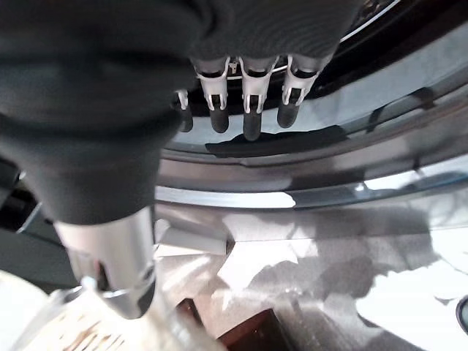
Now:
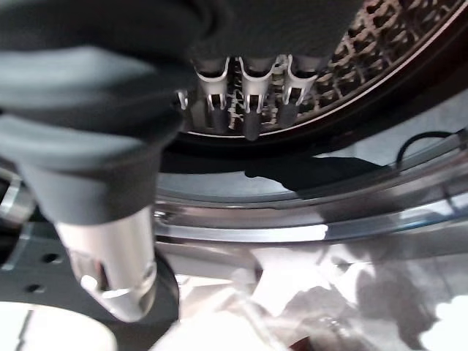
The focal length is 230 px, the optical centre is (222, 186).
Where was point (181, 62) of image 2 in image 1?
on the gripper
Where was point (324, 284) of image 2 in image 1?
[292, 258]
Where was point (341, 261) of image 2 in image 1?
[311, 234]
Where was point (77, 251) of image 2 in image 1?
on the gripper
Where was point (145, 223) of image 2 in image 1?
on the gripper
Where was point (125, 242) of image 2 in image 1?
on the gripper
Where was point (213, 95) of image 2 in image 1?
on the gripper
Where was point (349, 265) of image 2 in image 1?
[319, 240]
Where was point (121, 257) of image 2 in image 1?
on the gripper
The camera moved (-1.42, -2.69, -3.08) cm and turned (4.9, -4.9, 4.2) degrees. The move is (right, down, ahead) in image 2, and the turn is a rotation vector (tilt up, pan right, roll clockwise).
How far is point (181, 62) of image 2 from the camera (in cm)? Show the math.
In image 1: it moves with the camera, so can't triangulate
Depth ~ 5.2 cm
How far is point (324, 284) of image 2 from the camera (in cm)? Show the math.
In image 1: (292, 258)
Lens distortion: small
Corrected for the turn = (292, 258) rotated by (-4.9, 4.9, -4.2) degrees = (323, 276)
Disparity in y = 276 - 284 = -8 px, too small to triangulate
Depth ~ 46.1 cm
